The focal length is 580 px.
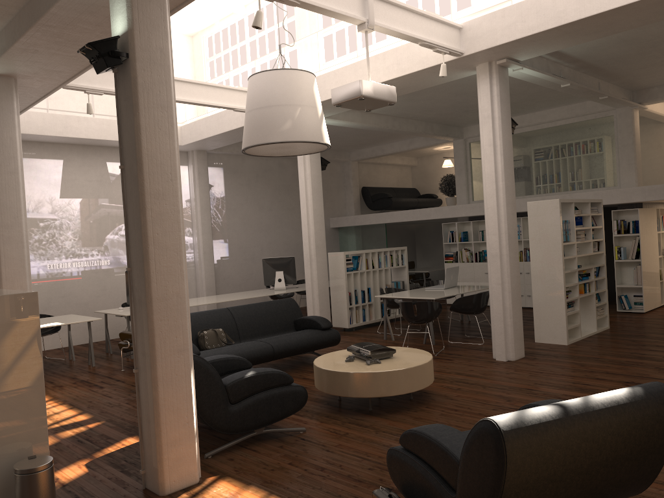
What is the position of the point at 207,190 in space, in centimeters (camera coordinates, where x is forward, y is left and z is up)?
(1661, 359, 170)

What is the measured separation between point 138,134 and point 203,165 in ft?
38.2

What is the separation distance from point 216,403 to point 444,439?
2896mm

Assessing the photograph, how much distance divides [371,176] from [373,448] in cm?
1678

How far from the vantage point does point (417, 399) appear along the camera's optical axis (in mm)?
7751

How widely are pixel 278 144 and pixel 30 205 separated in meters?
8.31

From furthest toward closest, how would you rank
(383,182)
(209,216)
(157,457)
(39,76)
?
1. (383,182)
2. (209,216)
3. (39,76)
4. (157,457)

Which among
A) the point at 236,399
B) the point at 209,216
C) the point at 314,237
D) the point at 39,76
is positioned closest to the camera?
the point at 236,399

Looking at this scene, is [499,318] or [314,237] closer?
[499,318]

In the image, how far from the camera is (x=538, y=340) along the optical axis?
11008mm

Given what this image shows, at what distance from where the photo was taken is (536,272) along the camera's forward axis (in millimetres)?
10952

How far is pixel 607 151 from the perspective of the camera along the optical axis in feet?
47.7

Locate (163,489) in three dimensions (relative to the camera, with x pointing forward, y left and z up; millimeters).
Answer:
(5193, 1520, -2176)

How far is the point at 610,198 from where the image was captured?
13.5m

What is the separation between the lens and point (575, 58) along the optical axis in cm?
1079

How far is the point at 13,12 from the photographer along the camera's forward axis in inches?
286

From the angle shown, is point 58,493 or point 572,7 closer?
point 58,493

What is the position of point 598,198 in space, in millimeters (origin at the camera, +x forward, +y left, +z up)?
(13745, -6363, 1217)

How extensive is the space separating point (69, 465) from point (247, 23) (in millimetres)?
12099

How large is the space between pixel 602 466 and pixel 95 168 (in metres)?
14.0

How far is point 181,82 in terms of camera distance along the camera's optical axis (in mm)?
10992

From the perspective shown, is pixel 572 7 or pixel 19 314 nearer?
pixel 19 314

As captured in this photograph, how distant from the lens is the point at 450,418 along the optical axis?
22.5 feet
